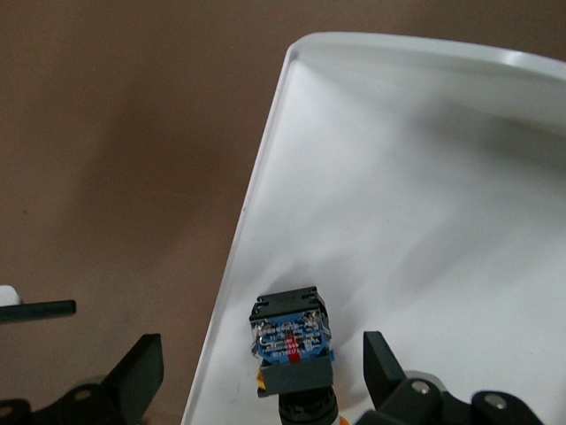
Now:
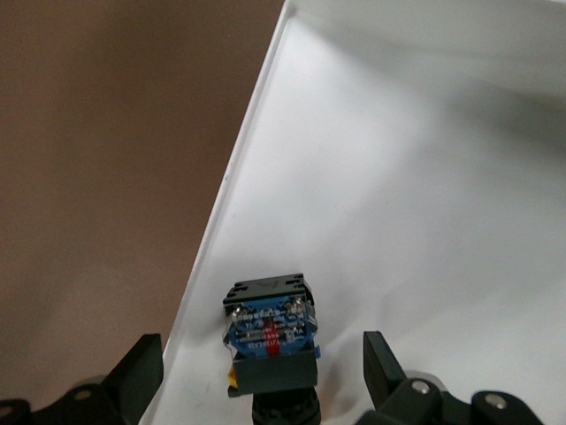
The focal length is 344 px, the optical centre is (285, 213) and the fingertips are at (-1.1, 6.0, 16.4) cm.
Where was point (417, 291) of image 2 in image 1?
[417, 297]
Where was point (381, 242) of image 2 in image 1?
[384, 255]
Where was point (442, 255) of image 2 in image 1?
[439, 264]
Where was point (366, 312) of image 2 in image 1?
[372, 317]
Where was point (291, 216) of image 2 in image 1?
[303, 237]
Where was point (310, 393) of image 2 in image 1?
[328, 391]
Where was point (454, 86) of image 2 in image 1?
[445, 114]
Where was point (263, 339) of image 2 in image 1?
[285, 349]
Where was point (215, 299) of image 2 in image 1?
[241, 313]
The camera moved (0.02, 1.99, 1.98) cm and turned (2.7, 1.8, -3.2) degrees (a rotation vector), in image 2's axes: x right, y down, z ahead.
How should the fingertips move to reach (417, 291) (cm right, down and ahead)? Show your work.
Match in image 1: (417, 297)
Lens distortion: small
Without the rotation = (417, 297) rotated by (-2.7, -1.8, 3.2) degrees = (401, 320)
Disparity in y = 320 - 291 = 29 px
Pixels from centre = 320 - 213 = 107 px
Depth = (focal length × move down - pixels from centre × move ahead) / disparity = (344 × 1.99 - 107 × 1.98) / 29 = (684.56 - 211.86) / 29 = 472.7 / 29 = 16.3 cm
Right of the camera = (x - centre x) × depth / focal length = (417 - 285) × 16.3 / 344 = 6.3 cm
Down from the camera = (y - centre y) × depth / focal length = (291 - 213) × 16.3 / 344 = 3.7 cm
Offset = (right, down, depth) - fingertips = (6.3, 3.7, 16.3) - (-1.1, 6.0, 16.4) = (7.4, -2.3, -0.1) cm
Would the fingertips close on that exact spot? no
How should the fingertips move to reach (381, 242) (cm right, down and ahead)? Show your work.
Match in image 1: (384, 255)
Lens distortion: small
Without the rotation = (384, 255) rotated by (-2.7, -1.8, 3.2) degrees = (370, 276)
Disparity in y = 276 - 242 = 34 px
Pixels from centre = 276 - 213 = 63 px
Depth = (focal length × move down - pixels from centre × move ahead) / disparity = (344 × 1.99 - 63 × 1.98) / 34 = (684.56 - 124.74) / 34 = 559.82 / 34 = 16.5 cm
Right of the camera = (x - centre x) × depth / focal length = (381 - 285) × 16.5 / 344 = 4.6 cm
Down from the camera = (y - centre y) × depth / focal length = (242 - 213) × 16.5 / 344 = 1.4 cm
Offset = (right, down, depth) - fingertips = (4.6, 1.4, 16.5) - (-1.1, 6.0, 16.4) = (5.7, -4.6, 0.1) cm
Would the fingertips close on that exact spot? no
